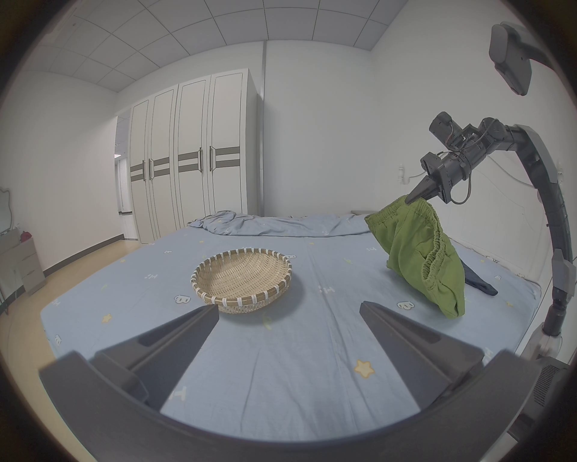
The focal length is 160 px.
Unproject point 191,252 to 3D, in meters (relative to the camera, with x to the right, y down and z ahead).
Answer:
(-0.469, 0.105, 0.665)

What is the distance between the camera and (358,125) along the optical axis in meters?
1.64

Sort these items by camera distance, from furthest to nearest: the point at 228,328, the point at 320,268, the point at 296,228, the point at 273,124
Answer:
the point at 273,124 > the point at 296,228 > the point at 320,268 > the point at 228,328

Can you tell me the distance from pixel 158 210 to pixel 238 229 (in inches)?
49.80

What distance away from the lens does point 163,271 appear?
0.48 metres

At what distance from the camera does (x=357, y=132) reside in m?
1.67

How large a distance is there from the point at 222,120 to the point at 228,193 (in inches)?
27.61

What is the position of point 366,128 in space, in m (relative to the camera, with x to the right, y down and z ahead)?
(0.998, -1.309, 1.645)

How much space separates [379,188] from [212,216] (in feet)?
6.47

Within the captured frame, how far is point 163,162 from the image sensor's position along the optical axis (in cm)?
128.3

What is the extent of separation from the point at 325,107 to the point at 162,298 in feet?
7.45

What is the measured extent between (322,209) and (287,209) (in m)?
0.45

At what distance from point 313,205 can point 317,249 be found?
1.28 m

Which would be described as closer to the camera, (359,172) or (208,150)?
(208,150)

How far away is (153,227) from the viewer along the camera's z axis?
58.12 inches

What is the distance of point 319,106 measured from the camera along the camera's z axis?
5.201 feet

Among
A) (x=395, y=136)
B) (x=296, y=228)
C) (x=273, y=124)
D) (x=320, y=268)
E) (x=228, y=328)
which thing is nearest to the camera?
(x=228, y=328)

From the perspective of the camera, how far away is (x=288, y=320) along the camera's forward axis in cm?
32.1

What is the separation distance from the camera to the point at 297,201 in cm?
191.9

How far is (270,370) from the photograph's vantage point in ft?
0.67

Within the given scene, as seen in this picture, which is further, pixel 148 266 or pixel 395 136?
pixel 395 136

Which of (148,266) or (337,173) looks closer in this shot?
(148,266)

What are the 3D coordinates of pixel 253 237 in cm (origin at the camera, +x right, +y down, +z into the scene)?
(-20.3, 3.9, 88.2)
